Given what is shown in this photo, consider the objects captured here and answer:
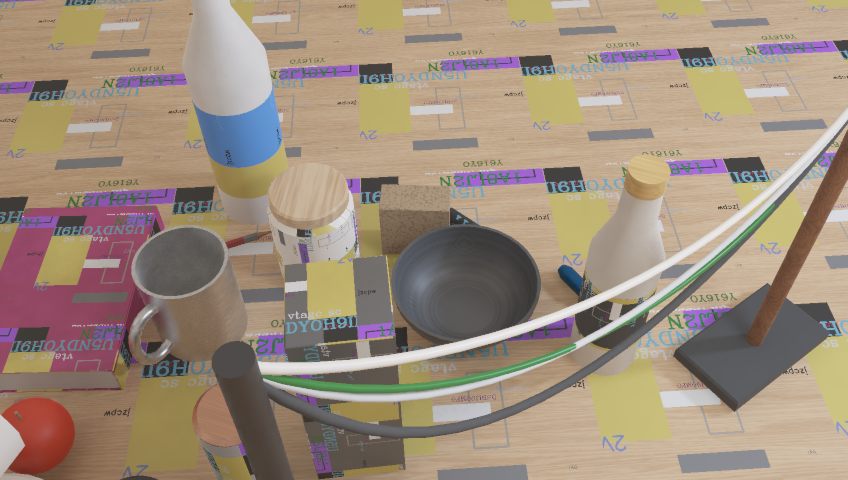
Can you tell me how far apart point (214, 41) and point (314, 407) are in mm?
462

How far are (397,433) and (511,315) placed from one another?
15.07 inches

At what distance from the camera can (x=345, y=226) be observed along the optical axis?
76.2cm

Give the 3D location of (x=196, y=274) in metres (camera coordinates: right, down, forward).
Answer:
(-0.217, 0.033, 0.797)

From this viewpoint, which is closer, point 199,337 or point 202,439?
point 202,439

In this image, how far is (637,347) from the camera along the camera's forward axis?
29.44 inches

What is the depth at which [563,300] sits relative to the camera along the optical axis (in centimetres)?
80.7

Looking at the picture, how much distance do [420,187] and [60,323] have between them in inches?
14.00

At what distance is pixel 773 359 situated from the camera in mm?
743

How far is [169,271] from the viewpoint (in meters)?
0.777

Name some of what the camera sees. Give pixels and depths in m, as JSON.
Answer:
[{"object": "bowl", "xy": [465, 283], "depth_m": 0.817}, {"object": "box", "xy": [345, 328], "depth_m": 0.551}]

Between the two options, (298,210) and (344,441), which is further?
(298,210)

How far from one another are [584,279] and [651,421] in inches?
5.63

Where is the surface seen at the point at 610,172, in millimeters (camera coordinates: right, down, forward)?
(206, -74, 920)

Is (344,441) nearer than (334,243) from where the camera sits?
Yes

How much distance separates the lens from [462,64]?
104.8 cm

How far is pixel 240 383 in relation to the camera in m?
0.295

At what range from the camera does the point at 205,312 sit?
0.720 meters
